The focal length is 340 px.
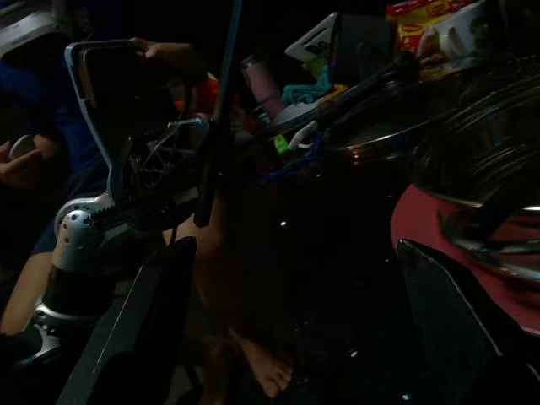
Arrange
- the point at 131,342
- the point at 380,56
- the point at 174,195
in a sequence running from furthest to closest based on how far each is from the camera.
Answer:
the point at 380,56, the point at 174,195, the point at 131,342

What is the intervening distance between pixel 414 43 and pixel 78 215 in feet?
2.10

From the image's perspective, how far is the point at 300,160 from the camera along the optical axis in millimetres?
566

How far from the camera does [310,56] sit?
0.96 metres

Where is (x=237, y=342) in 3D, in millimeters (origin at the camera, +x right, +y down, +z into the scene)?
(-87, 377, 859)

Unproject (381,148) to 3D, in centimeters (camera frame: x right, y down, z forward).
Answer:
(13.5, -5.7, 41.9)

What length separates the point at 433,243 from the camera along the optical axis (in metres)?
0.21

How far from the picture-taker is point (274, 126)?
0.91 metres

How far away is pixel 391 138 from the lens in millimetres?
412

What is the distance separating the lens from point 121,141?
0.24m

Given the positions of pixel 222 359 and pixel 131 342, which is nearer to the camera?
pixel 131 342

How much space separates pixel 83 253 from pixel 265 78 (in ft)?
2.72

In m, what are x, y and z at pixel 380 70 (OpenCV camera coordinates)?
(0.196, -0.222, 0.611)

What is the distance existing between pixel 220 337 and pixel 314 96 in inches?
26.59

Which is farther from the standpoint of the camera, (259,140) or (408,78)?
(259,140)

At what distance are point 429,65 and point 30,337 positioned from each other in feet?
2.31

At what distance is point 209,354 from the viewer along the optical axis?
0.81 meters

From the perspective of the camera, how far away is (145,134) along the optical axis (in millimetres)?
219

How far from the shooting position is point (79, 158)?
83.0cm

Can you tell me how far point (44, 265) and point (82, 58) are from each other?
0.60 meters

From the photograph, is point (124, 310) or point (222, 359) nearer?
point (124, 310)

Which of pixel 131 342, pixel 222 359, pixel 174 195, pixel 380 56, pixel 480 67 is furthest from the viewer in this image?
pixel 222 359

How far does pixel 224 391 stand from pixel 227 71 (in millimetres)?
835
